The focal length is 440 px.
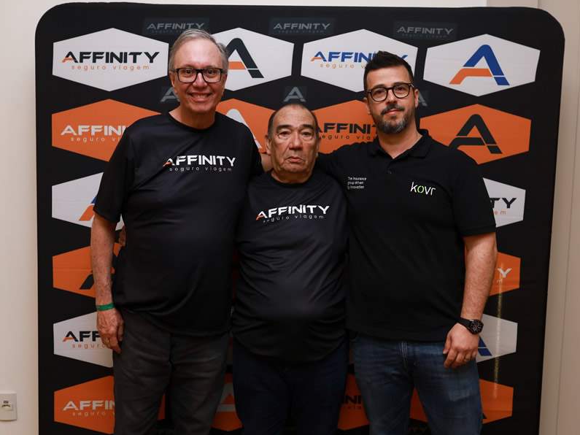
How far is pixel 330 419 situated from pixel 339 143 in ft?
3.53

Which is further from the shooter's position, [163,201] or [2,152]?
[2,152]

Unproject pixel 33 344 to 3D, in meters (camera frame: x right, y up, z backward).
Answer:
(-1.18, -0.59, -2.05)

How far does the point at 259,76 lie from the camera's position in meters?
1.83

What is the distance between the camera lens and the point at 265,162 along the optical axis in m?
1.75

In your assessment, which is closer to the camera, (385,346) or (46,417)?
(385,346)

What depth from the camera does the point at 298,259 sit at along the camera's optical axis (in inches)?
57.7

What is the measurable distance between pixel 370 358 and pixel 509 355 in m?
0.73

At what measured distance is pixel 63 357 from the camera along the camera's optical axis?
6.28 ft

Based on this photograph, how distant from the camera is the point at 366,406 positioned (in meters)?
1.57

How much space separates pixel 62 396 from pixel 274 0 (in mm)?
1980

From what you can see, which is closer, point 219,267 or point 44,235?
point 219,267

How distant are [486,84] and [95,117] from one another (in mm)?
1635

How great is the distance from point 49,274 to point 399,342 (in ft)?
4.77

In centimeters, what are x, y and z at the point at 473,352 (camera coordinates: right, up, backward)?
(60, -45, -142)

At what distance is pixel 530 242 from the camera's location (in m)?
1.80

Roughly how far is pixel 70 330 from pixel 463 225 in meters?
1.65

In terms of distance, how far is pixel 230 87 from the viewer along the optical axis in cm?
183

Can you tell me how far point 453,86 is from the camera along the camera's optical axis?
1802 mm

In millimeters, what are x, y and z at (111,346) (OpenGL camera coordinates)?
(-620, -449, -1546)

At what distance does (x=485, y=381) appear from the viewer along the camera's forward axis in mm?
1847
